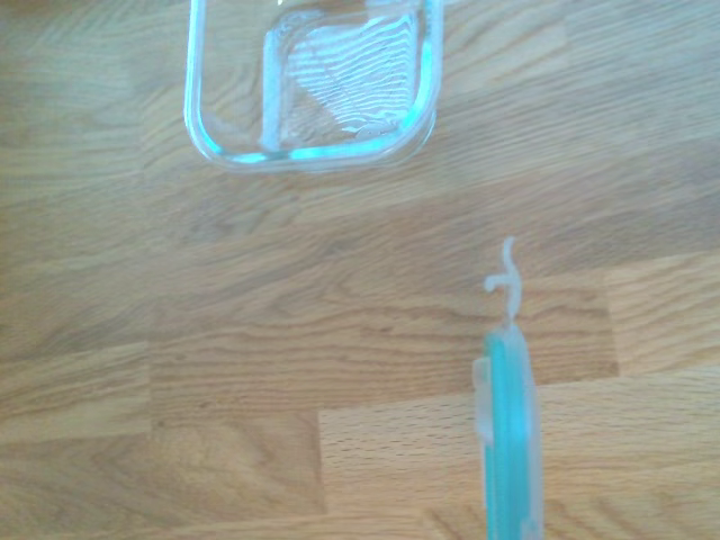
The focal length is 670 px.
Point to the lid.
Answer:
[509,433]

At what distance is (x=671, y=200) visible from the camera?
311mm

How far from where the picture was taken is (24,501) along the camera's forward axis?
400 mm

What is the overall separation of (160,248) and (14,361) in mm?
120

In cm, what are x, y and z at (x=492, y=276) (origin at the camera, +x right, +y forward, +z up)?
(6.1, 33.2, -0.1)

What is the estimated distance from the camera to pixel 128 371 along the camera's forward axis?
39.1 centimetres

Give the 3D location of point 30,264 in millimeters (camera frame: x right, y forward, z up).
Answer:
(-211, 425, 6)

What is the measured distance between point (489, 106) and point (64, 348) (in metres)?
0.284

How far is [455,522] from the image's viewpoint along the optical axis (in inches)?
12.56

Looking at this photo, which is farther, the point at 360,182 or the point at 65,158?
the point at 65,158

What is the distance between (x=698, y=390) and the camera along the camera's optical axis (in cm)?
29.5

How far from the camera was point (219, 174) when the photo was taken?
0.392 m

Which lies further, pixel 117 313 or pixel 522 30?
pixel 117 313

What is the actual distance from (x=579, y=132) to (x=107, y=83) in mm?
289

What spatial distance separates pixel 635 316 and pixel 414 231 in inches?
4.45

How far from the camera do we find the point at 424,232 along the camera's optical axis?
0.347m

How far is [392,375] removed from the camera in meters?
0.340

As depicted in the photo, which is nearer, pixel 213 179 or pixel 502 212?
pixel 502 212
